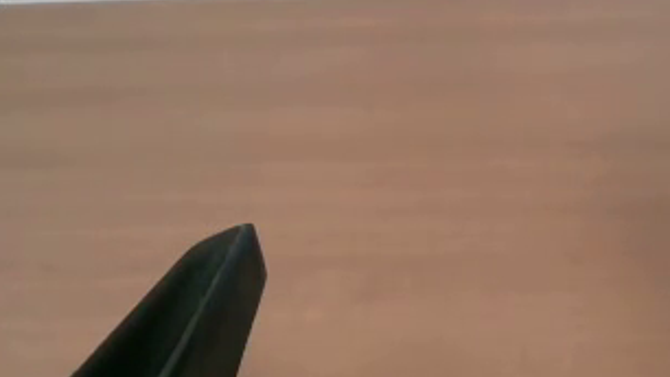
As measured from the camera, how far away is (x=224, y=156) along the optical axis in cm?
63.4

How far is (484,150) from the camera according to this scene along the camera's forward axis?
595mm

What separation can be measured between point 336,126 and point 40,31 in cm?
41.9

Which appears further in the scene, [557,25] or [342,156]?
[557,25]

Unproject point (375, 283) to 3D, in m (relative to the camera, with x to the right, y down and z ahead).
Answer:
(0.028, 0.064, 0.483)

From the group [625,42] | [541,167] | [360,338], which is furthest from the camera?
[625,42]

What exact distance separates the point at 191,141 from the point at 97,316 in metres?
0.209

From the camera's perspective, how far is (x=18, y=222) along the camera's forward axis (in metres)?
0.597

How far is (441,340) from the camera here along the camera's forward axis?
0.432 metres

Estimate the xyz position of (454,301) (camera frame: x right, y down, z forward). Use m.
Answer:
(0.078, 0.073, 0.458)

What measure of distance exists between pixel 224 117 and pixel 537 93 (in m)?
0.287

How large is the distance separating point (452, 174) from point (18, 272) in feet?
1.057

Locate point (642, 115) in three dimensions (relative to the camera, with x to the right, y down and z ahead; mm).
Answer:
(273, -68, 610)

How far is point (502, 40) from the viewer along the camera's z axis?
0.753 m

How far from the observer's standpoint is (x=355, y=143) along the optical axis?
0.625 metres

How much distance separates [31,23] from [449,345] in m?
0.690

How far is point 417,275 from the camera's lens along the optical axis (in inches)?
19.01

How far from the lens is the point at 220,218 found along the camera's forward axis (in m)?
0.551

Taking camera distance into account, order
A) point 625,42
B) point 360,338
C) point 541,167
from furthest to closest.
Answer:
point 625,42, point 541,167, point 360,338

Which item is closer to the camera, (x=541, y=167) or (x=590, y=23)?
(x=541, y=167)

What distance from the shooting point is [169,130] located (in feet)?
2.235

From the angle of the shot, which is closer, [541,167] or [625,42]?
[541,167]

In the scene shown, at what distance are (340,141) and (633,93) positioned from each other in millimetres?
276
